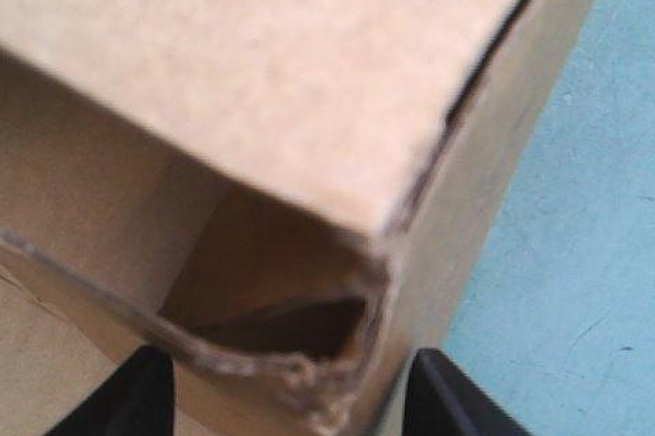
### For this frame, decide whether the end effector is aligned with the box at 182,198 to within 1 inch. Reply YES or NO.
NO

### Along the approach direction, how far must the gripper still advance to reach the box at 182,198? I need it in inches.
6 inches

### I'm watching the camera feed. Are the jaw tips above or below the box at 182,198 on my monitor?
below

